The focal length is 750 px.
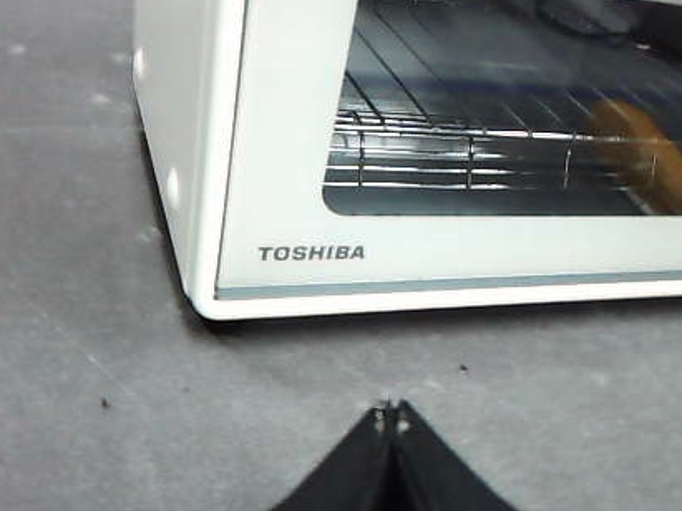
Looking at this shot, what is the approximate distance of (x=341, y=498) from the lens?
0.094 metres

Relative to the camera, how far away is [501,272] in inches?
12.47

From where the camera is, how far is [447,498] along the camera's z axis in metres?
0.092

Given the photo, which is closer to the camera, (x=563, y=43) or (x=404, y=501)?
(x=404, y=501)

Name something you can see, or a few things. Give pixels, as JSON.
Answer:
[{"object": "wire rack", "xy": [478, 150]}, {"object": "oven", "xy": [511, 93]}]

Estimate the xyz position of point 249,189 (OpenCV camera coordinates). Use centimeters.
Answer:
(-3.1, -2.2, 25.7)

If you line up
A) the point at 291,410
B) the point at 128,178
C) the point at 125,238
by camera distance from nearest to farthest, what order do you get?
the point at 291,410
the point at 125,238
the point at 128,178

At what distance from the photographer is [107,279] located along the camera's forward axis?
1.090 ft

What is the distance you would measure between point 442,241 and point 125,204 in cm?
17.2

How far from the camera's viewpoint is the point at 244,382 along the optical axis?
29.4 centimetres

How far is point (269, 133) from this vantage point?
0.246 metres

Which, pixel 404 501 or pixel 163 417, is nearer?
pixel 404 501

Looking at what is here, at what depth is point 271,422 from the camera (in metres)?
0.278

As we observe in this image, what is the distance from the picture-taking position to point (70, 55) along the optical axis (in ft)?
1.726

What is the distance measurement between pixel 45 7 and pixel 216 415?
0.436 meters

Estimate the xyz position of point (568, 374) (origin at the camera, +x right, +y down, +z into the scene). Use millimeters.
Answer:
(102, 54, 333)

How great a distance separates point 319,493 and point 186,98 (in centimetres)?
20.0

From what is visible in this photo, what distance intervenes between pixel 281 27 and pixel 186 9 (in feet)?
0.176
